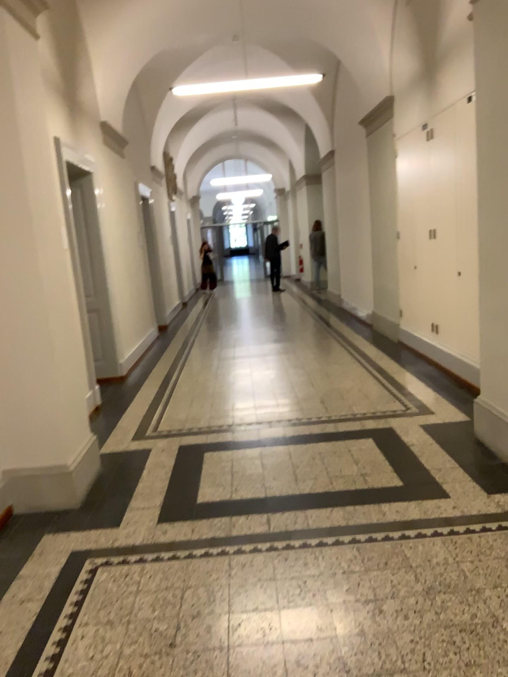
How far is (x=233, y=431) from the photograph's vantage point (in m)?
4.48

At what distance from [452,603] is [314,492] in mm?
1157

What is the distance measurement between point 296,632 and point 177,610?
0.50 metres

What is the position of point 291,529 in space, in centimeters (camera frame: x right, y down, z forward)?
(18, 98, 289)

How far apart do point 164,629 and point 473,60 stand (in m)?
3.68

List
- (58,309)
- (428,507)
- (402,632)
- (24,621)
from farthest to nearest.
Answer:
(58,309) > (428,507) > (24,621) > (402,632)

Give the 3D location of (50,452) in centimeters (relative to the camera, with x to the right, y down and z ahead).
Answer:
(-120, 68, 332)

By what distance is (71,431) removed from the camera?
3.34 m

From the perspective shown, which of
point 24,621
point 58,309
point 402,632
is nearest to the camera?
point 402,632

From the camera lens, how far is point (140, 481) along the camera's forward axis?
365 cm

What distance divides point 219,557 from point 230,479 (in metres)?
0.91

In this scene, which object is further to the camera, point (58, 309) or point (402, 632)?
point (58, 309)

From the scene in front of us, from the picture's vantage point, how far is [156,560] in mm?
2707

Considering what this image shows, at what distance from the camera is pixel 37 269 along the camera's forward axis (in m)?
3.26

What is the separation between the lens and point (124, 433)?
181 inches

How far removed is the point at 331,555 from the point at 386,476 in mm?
932

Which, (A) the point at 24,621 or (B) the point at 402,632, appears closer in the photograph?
(B) the point at 402,632

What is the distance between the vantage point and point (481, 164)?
343 cm

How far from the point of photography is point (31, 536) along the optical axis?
3023 mm

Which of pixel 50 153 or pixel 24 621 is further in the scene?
pixel 50 153

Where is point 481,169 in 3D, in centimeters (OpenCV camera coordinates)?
(136, -101, 343)

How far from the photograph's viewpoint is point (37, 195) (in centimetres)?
330

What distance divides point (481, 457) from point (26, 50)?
3.66 meters
